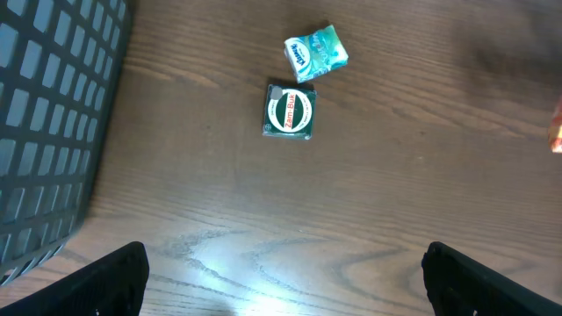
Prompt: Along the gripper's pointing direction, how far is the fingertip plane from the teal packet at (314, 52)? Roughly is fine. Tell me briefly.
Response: Around 0.31 metres forward.

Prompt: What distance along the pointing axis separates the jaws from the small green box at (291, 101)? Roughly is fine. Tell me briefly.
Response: 0.29 metres from the fingertips.

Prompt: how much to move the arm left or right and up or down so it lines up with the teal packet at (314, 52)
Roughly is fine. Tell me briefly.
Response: Go 0.04 metres right and 0.04 metres up.

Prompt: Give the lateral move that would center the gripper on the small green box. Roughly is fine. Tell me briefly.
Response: Just about 0.01 metres right.

